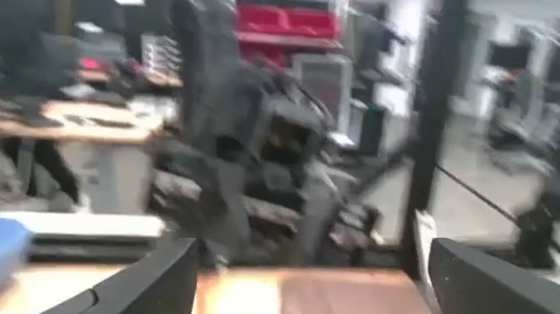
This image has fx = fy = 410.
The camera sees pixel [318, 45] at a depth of 377.2 centimetres.
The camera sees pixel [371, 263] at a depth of 65.7 centimetres.
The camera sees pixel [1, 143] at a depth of 185.8 centimetres.
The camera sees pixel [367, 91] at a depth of 366.8 centimetres.
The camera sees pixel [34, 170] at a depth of 196.3 centimetres.
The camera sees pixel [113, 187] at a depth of 229.3 centimetres.
